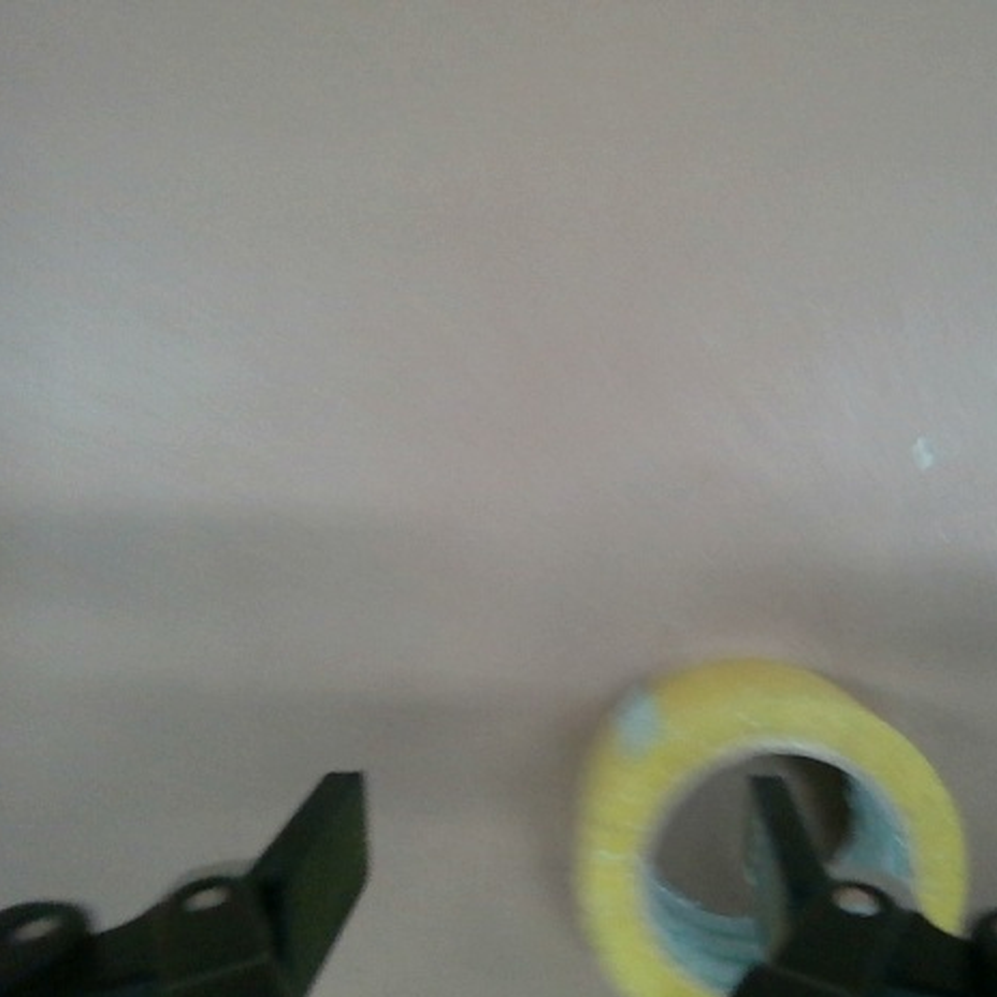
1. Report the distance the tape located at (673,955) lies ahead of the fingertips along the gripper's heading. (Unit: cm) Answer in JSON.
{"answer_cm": 6.8}
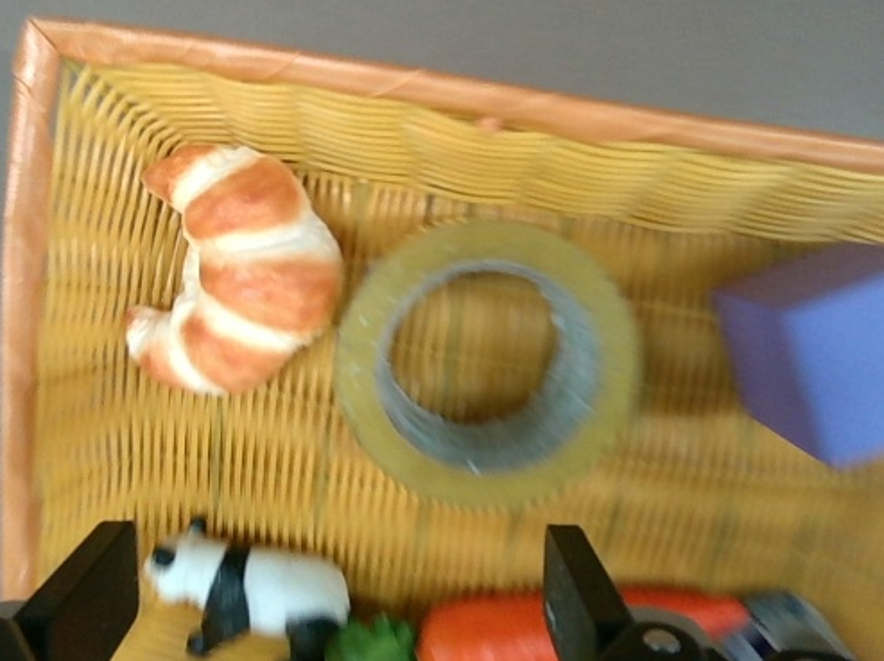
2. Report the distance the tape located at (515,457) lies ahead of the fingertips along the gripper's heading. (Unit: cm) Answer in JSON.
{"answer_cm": 10.6}
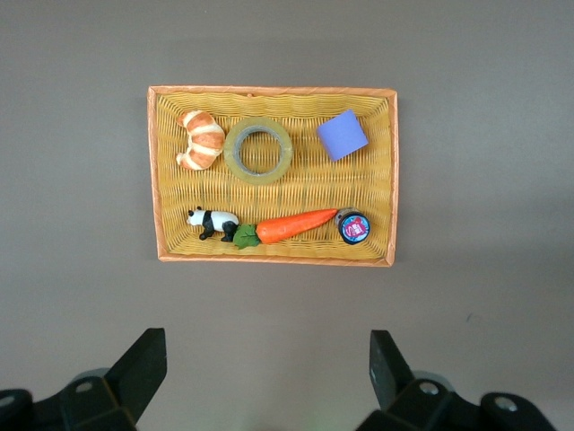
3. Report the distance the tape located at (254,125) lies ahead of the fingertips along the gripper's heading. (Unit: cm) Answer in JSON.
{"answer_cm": 41.0}
